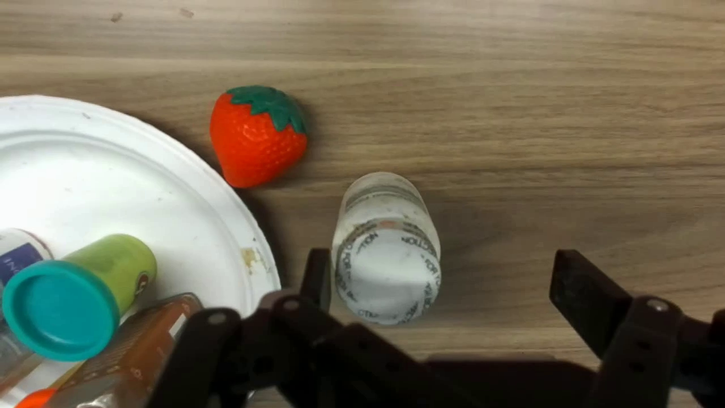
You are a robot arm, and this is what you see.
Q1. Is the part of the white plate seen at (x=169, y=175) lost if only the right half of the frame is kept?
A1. Yes

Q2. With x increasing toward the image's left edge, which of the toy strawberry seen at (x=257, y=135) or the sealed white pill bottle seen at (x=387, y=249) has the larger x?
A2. The toy strawberry

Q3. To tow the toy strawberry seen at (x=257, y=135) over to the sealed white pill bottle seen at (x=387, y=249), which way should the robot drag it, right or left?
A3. Right

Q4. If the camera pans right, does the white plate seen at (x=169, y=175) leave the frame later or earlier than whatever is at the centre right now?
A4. Earlier

